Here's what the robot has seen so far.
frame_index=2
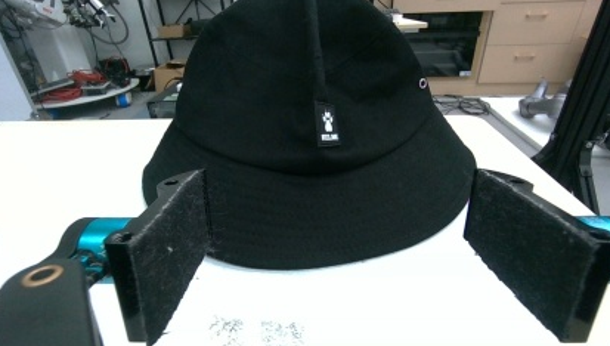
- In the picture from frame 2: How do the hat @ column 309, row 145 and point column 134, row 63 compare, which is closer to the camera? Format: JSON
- {"answer": "hat @ column 309, row 145"}
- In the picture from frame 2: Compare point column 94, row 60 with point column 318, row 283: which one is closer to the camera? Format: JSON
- {"answer": "point column 318, row 283"}
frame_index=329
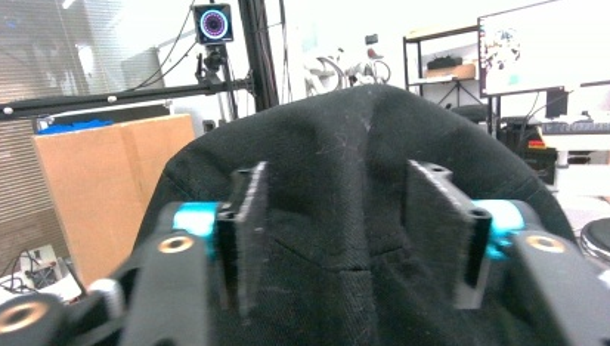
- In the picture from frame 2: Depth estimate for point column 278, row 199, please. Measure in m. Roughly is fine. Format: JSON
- {"answer_m": 0.2}
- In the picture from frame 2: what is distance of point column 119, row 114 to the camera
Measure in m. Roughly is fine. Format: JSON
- {"answer_m": 2.5}
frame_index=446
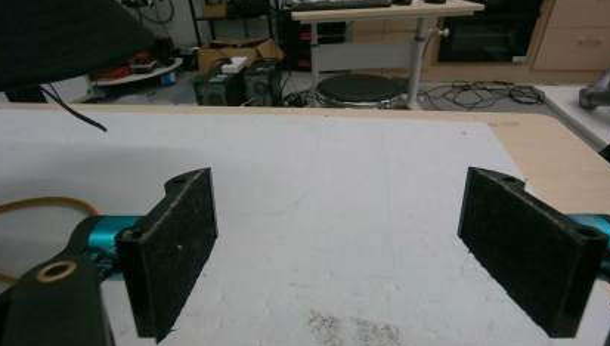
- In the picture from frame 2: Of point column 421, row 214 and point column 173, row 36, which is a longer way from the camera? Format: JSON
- {"answer": "point column 173, row 36"}
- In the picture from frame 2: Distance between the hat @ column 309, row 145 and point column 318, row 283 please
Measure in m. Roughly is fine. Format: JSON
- {"answer_m": 0.1}
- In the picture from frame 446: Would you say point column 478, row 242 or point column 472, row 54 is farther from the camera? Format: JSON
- {"answer": "point column 472, row 54"}
